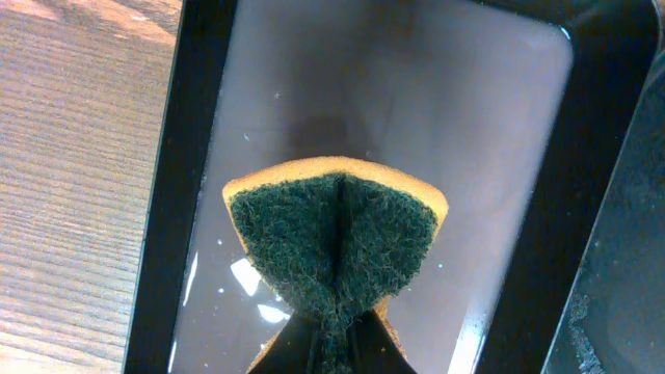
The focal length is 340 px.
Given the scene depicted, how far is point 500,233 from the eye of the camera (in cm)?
18.7

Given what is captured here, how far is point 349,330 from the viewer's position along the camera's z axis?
0.078 m

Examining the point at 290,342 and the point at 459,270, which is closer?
the point at 290,342

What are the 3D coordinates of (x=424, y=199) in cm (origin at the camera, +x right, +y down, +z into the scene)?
(2.2, 0.3, 8.5)

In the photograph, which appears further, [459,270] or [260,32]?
[459,270]

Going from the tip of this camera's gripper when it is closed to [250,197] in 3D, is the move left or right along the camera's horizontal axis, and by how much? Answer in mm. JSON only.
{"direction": "left", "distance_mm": 21}

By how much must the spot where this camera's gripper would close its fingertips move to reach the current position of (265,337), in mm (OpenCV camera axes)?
(-38, 50, 93)

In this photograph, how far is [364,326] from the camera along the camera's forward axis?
70 millimetres

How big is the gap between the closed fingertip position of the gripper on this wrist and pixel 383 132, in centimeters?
10.5

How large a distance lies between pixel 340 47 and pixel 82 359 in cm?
22.0

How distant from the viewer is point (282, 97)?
17.0 centimetres

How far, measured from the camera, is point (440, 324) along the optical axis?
0.634 ft

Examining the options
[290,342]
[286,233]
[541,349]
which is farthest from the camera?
[541,349]

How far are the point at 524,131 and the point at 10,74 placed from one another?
0.261 meters

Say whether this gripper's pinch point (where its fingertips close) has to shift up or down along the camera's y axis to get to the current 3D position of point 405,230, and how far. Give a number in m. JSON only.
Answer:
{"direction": "up", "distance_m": 0.023}

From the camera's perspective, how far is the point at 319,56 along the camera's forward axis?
168 millimetres

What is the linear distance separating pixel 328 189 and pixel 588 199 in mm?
134

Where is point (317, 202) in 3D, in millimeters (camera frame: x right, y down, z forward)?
(-5, 4, 86)

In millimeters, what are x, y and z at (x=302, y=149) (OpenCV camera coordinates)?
(-17, -20, 174)

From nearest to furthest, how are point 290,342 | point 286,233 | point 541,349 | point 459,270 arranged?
point 290,342, point 286,233, point 541,349, point 459,270

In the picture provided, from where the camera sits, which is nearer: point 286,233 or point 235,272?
point 286,233

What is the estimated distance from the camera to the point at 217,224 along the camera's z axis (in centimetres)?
17.7

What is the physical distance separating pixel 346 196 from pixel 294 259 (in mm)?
20

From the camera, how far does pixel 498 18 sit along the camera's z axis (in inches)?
6.69

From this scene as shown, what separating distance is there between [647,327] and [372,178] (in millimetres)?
228

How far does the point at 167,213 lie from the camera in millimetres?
148

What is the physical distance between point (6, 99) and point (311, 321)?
19.6 centimetres
